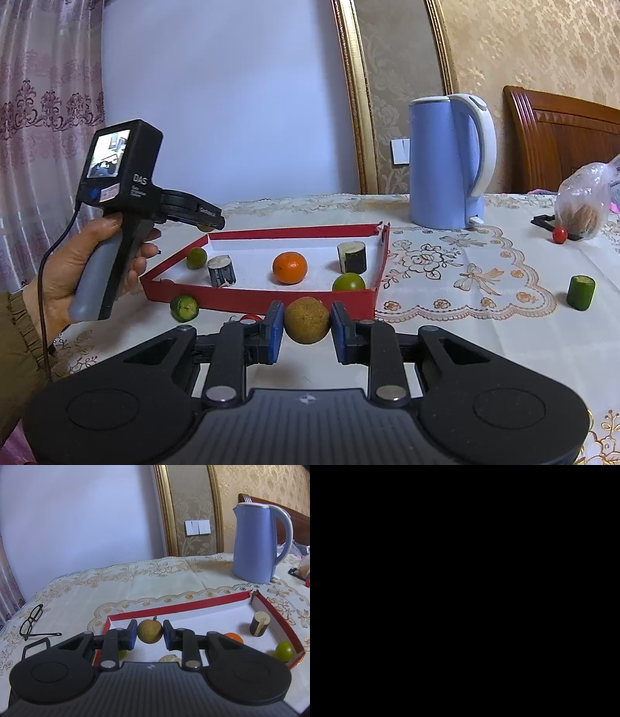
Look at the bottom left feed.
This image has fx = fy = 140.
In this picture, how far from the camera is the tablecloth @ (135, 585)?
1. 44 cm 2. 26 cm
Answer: 1
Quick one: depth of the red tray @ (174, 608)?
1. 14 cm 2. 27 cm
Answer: 2
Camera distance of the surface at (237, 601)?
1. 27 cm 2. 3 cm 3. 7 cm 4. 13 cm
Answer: 1
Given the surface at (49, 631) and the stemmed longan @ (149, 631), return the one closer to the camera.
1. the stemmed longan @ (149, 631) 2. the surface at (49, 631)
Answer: 1
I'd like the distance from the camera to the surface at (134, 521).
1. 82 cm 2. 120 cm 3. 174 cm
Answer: 1
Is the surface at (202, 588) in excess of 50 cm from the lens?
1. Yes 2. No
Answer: 2
